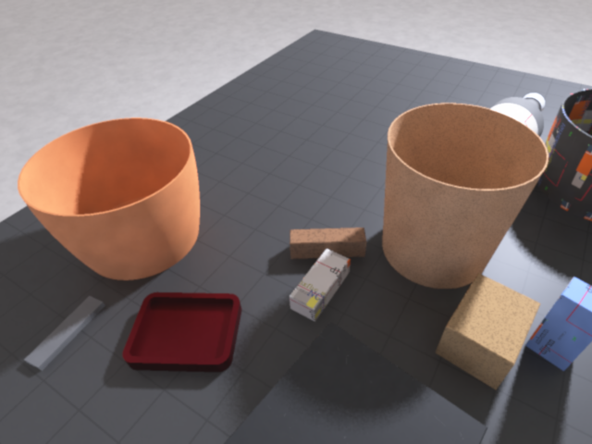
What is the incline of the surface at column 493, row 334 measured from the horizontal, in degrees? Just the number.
0
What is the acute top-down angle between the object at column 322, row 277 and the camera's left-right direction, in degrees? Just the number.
57
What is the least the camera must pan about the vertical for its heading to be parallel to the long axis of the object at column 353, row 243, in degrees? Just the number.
87
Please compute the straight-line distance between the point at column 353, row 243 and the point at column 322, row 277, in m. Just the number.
0.050
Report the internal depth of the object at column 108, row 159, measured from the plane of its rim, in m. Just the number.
0.092
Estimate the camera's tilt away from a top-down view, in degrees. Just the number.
45
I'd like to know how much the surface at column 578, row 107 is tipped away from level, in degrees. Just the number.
89
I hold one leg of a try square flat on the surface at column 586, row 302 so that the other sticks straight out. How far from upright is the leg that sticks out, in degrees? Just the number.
1
